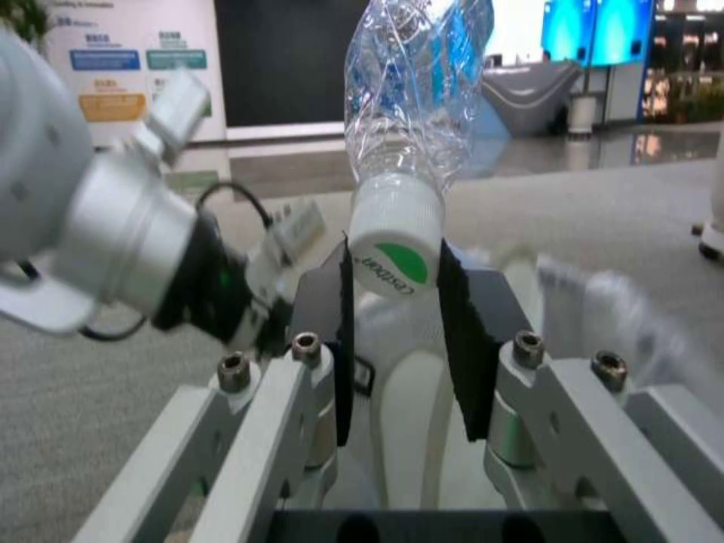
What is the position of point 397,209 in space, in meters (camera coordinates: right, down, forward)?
(0.012, -0.015, 0.119)

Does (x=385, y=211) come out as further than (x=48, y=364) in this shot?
No

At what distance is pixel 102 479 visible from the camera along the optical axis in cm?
63.8

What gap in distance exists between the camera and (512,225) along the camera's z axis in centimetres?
178.7

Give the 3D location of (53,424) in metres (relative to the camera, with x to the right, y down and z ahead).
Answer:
(-0.634, 0.238, 0.749)

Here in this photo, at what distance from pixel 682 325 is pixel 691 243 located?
2.337 ft

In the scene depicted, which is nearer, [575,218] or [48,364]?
[48,364]

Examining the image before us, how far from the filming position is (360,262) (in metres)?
0.124

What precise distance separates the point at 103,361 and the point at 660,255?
1.862m

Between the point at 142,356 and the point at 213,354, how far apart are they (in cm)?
18.4

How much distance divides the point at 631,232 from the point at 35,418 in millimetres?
2103

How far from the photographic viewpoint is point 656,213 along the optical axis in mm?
1846

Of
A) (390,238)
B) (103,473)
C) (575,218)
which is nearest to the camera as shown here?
(390,238)

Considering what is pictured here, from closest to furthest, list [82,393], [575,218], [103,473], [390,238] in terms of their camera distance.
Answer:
[390,238] < [103,473] < [82,393] < [575,218]

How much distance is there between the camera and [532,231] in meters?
1.687

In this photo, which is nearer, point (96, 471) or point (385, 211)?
point (385, 211)

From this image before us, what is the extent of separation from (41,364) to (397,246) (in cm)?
116.5

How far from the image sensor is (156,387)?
0.837 metres

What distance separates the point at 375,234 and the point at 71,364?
1105 mm

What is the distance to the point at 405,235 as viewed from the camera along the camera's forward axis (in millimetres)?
116

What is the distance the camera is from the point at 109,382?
33.75 inches

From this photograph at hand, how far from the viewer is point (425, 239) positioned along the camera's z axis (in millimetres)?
118

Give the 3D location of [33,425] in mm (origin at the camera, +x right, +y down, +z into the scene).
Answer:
(-672, 238, 746)
